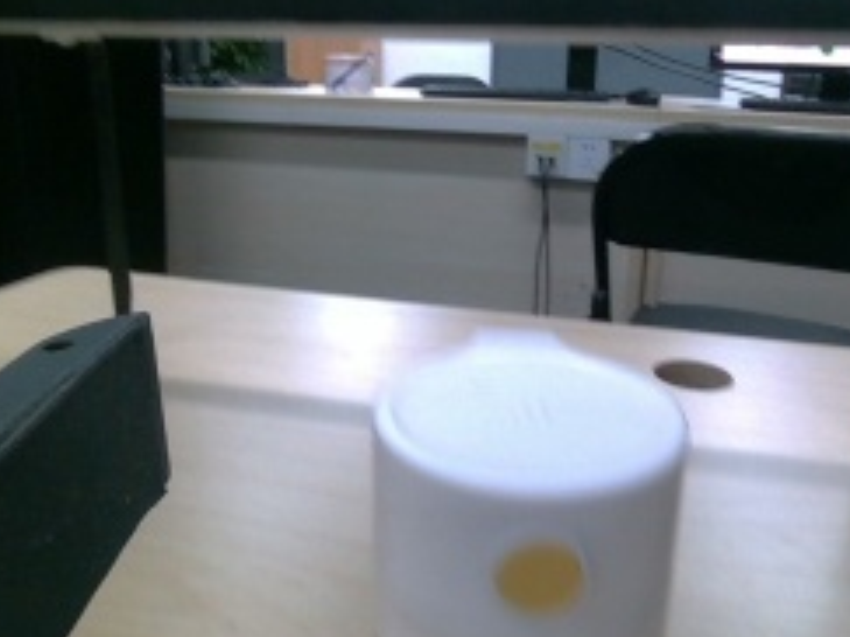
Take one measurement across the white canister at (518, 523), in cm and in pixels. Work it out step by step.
Actual size ≈ 5.2 cm
Opposite edges: (376, 523), (673, 523)
Apparent size = 673 - 376 = 297 px
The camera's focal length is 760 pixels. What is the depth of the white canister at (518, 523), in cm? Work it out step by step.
Distance = focal length × actual size / apparent size = 760 × 5.2 / 297 = 13.3 cm
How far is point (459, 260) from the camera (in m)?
1.691
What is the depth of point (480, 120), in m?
1.585
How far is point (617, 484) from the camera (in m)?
0.121
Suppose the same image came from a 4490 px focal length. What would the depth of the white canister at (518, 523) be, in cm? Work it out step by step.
Distance = focal length × actual size / apparent size = 4490 × 5.2 / 297 = 78.6 cm
